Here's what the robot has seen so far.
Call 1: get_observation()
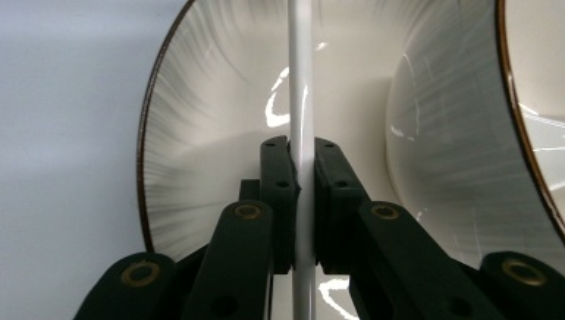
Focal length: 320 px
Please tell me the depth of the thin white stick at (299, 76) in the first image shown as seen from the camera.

9.6 centimetres, roughly.

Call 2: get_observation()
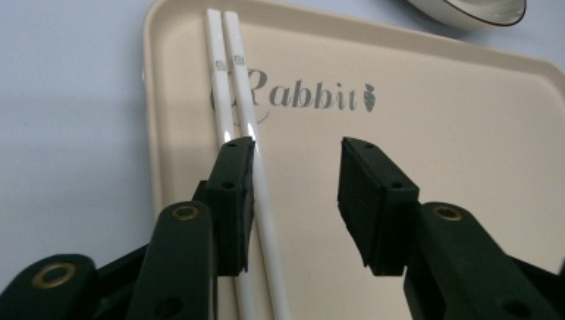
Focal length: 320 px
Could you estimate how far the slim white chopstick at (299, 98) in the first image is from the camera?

The camera is 9.6 centimetres from the slim white chopstick at (299, 98) in the first image.

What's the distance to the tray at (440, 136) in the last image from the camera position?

Depth: 20.6 centimetres.

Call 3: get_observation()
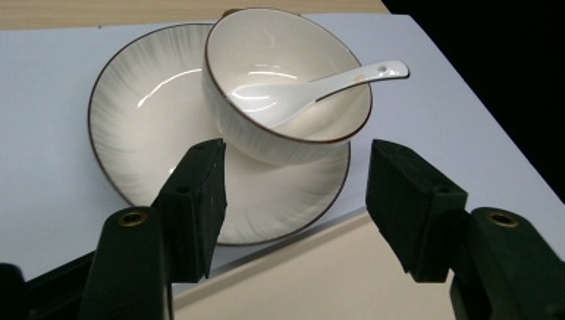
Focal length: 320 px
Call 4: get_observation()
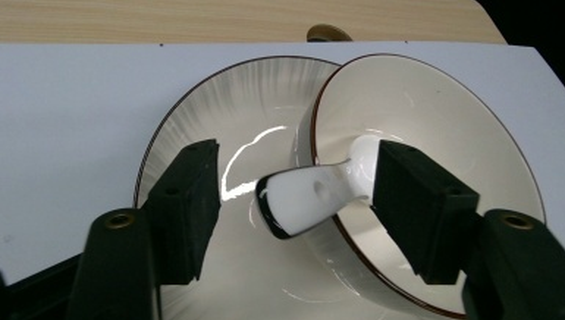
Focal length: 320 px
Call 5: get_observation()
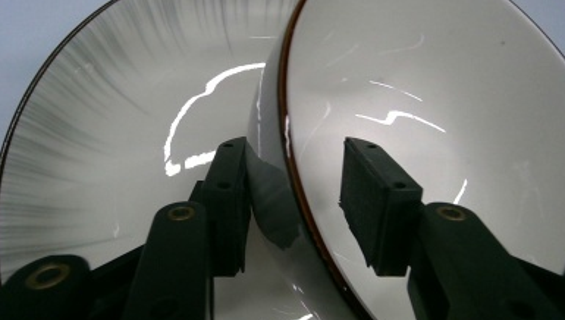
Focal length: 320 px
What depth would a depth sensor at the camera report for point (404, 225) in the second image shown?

It's 8.2 centimetres away.

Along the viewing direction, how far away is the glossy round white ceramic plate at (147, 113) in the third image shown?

Estimated at 22.6 centimetres.

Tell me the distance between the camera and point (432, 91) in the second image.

21.9 centimetres, roughly.

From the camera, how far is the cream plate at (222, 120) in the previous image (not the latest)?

The depth is 17.7 centimetres.

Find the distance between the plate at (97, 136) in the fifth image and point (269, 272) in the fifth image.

Estimated: 7.4 centimetres.

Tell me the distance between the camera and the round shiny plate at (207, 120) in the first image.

It's roughly 9.8 centimetres from the lens.

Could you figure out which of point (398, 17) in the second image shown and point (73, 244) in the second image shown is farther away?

Point (398, 17) in the second image shown, I'd say.

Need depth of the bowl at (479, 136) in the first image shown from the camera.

About 6.8 centimetres from the camera.

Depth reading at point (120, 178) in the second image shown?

12.0 centimetres or so.

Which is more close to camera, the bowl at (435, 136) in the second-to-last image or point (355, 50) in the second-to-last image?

Pretty sure it's the bowl at (435, 136) in the second-to-last image.

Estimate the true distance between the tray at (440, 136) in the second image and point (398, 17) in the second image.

Close to 10.2 centimetres.

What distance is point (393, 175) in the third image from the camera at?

It's 9.1 centimetres away.

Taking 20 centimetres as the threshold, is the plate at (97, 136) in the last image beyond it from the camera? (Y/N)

N

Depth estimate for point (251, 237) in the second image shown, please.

Approximately 12.8 centimetres.

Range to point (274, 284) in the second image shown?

Approximately 12.2 centimetres.

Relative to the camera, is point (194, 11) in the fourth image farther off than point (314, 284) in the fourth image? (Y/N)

Y

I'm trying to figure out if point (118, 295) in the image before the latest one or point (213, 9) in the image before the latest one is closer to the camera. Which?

Point (118, 295) in the image before the latest one is closest.

